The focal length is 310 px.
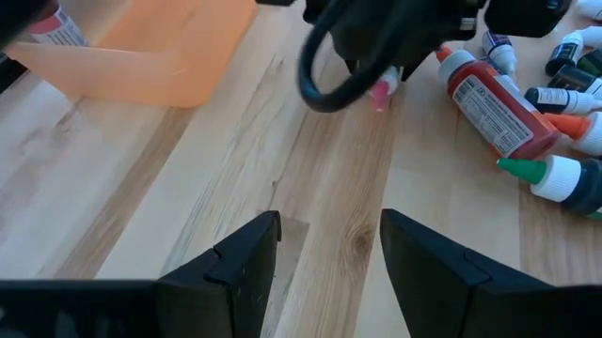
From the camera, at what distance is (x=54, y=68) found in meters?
0.260

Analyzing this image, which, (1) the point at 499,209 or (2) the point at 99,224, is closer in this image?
(1) the point at 499,209

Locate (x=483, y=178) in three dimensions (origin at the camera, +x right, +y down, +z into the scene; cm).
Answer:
(12.8, 0.5, 21.4)

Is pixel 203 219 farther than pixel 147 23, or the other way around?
pixel 147 23

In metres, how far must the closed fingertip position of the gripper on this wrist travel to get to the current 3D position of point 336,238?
0.098

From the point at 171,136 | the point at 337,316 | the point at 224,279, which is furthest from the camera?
the point at 171,136

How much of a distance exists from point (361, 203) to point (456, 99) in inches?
4.39

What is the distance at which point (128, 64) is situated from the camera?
23.6 centimetres

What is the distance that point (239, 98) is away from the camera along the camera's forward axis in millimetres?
278

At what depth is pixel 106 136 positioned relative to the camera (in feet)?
0.886

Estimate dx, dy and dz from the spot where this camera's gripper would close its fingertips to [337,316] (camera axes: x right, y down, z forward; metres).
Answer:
(0.010, 0.067, 0.070)

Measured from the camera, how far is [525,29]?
0.170m

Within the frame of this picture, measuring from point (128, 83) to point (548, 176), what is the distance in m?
0.319

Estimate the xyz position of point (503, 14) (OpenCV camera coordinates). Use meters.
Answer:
(0.112, -0.088, 0.168)

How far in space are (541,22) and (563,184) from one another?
9.5 cm

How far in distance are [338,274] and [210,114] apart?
176mm

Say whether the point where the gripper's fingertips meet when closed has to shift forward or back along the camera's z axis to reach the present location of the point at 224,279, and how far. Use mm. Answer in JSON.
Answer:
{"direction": "back", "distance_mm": 49}

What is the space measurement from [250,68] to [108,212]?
178 mm

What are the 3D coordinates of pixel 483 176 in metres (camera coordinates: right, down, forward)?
(0.129, 0.003, 0.216)

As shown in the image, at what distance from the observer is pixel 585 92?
22.9 cm

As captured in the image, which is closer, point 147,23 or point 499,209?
point 499,209

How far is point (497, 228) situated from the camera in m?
0.196

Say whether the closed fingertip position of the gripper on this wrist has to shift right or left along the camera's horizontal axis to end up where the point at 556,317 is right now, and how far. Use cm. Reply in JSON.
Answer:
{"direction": "right", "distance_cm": 2.3}

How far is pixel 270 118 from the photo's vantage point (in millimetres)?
262

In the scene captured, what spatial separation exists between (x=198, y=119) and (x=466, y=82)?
8.65 inches

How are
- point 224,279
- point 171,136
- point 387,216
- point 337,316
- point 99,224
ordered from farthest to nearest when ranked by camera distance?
point 171,136
point 99,224
point 337,316
point 387,216
point 224,279

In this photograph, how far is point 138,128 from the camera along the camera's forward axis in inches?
10.70
